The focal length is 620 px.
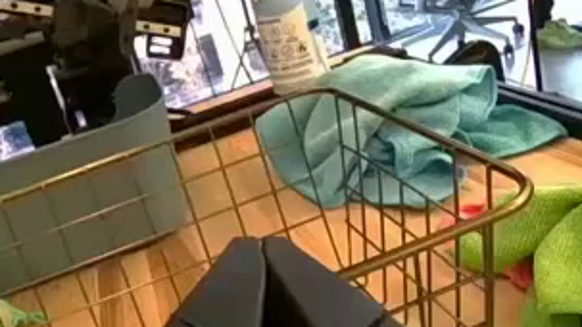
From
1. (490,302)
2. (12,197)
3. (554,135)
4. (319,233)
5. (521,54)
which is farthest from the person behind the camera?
(521,54)

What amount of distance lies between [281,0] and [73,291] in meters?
0.317

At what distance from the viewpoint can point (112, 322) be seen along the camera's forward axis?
0.438 m

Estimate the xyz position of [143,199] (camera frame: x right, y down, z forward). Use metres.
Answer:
(-0.118, 0.028, 0.484)

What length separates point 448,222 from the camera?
45.9 cm

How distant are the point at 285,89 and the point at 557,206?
31.6 cm

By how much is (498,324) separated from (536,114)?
274 mm

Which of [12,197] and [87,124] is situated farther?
[87,124]

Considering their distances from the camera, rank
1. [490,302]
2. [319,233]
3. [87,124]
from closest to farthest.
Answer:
[490,302]
[319,233]
[87,124]

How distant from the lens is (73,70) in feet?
2.210

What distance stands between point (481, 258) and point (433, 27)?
3.585 meters

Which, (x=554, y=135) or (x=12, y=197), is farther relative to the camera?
(x=554, y=135)

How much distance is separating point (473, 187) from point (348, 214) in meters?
0.101

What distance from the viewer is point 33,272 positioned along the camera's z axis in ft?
1.671

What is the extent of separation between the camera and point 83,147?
0.477 m

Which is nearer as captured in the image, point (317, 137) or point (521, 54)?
point (317, 137)

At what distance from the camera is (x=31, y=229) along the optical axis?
492 millimetres

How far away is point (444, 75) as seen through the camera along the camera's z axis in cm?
54.6

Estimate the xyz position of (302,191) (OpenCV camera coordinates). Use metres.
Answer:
(0.008, 0.024, 0.557)

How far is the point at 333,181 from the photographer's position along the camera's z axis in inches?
20.86

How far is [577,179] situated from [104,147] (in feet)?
1.158

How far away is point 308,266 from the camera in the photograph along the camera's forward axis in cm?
9.2

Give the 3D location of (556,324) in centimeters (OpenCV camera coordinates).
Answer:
(12.9, 7.9, 32.6)
